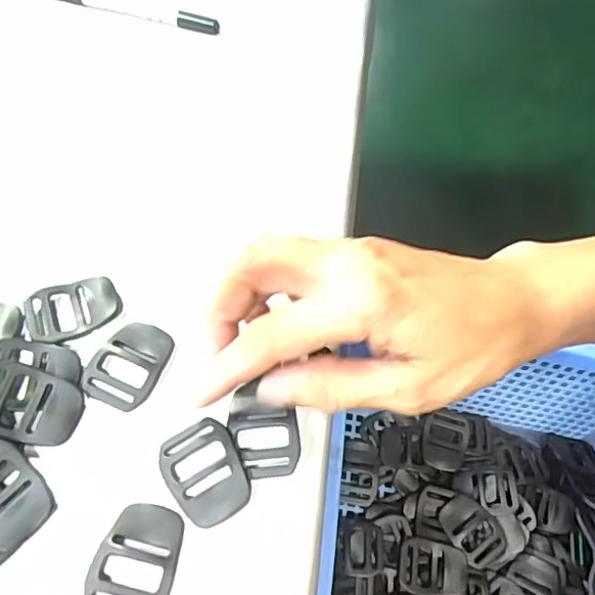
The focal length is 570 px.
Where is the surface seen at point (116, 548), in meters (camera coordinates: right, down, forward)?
(-0.064, 0.089, 0.204)

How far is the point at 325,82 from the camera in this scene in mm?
1392

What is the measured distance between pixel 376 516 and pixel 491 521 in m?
0.068

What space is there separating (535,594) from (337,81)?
4.283 feet

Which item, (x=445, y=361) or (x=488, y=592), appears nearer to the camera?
(x=445, y=361)

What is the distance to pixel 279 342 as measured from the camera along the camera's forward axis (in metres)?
0.204

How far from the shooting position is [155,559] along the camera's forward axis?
0.204 metres

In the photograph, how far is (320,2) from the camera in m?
1.099

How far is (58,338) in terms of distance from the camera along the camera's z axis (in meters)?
0.246

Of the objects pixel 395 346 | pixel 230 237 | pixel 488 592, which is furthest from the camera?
pixel 230 237

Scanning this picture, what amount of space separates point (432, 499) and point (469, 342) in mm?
180

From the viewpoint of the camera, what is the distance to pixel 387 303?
0.197 meters

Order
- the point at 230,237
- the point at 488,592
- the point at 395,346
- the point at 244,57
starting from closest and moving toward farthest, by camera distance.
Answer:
the point at 395,346 → the point at 488,592 → the point at 244,57 → the point at 230,237

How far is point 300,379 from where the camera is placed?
21.4 centimetres

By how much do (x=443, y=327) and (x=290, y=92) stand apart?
1306mm

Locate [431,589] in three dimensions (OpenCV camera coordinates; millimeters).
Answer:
(75, 163, 318)

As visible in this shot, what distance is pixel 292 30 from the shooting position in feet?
3.884

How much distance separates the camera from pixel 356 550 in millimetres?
340

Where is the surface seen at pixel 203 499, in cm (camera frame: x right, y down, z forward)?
(-3.5, 7.6, 21.5)

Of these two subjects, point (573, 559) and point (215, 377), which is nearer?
point (215, 377)

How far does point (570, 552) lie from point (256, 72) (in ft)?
3.957

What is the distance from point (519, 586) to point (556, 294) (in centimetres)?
19.9
